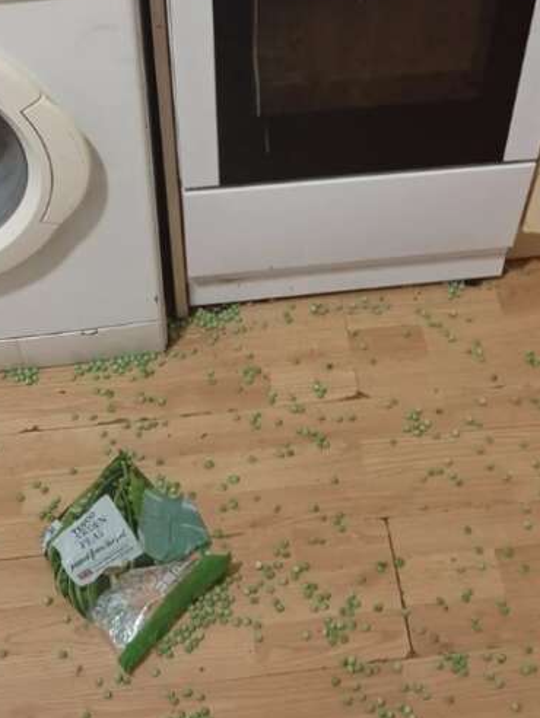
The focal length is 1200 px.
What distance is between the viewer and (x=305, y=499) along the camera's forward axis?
6.01 ft

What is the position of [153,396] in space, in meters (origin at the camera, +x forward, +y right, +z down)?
(1.95, -0.19, 0.06)

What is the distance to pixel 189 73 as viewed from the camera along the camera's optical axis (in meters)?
1.60

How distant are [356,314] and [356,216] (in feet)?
0.79

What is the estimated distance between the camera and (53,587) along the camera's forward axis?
1.75 m

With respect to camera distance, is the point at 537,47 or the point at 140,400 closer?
the point at 537,47

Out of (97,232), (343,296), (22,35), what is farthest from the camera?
(343,296)

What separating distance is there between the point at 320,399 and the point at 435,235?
12.7 inches

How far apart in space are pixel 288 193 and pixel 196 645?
656mm

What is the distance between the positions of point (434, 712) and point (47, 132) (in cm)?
92

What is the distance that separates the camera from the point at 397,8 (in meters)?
1.59

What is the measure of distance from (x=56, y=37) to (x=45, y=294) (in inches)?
18.8

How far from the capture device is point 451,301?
2.07 metres

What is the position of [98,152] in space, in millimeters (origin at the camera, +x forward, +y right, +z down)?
(1624, -235, -282)

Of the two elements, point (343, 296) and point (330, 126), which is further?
point (343, 296)

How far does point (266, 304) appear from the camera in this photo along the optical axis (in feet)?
6.78

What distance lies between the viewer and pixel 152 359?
199 centimetres

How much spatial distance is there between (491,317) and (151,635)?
2.59 ft

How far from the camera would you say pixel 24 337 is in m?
1.91

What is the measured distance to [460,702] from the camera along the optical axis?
65.2 inches

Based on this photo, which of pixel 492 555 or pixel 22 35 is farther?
pixel 492 555

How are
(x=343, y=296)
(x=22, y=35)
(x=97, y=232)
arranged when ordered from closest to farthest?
1. (x=22, y=35)
2. (x=97, y=232)
3. (x=343, y=296)

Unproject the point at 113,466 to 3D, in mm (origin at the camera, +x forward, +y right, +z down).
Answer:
(1726, -221, 149)
